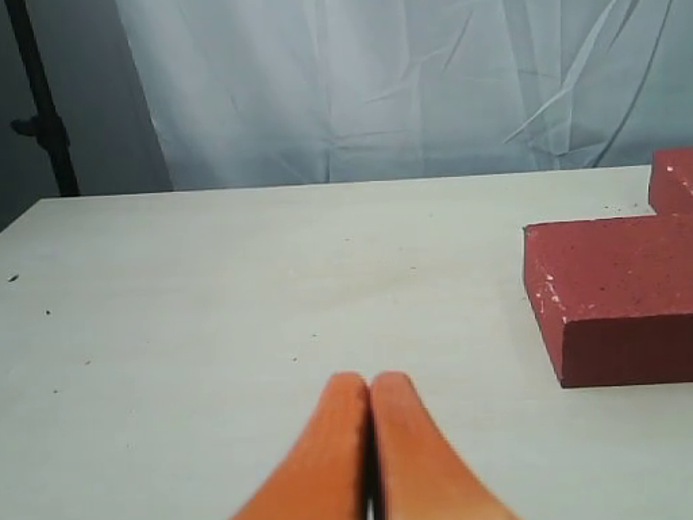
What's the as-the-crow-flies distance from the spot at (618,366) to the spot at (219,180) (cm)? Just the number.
51.2
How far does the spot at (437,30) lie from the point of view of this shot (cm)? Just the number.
66.1
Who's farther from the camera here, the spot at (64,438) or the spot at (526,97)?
spot at (526,97)
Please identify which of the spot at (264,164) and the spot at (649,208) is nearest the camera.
spot at (649,208)
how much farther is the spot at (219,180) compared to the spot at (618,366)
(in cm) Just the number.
38.3
